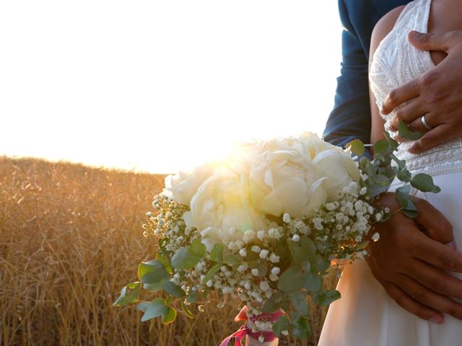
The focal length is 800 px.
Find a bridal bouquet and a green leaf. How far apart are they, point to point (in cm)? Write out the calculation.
Bridal bouquet: pixel (266, 231), depth ≈ 86.9 cm
Green leaf: pixel (153, 309), depth ≈ 94.8 cm
Difference across the image ≈ 16.3 cm
Depth difference = 94.8 − 86.9 = 7.9 cm
Straight-line distance = √(difference across the image² + depth difference²) = √(16.3² + 7.9²) = 18.1 cm
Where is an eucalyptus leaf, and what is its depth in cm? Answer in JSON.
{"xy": [151, 272], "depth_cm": 92.9}
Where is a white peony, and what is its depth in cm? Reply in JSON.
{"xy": [223, 208], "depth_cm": 88.2}
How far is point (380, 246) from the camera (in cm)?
98.1
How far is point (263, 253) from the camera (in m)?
0.845
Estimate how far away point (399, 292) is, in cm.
99.9
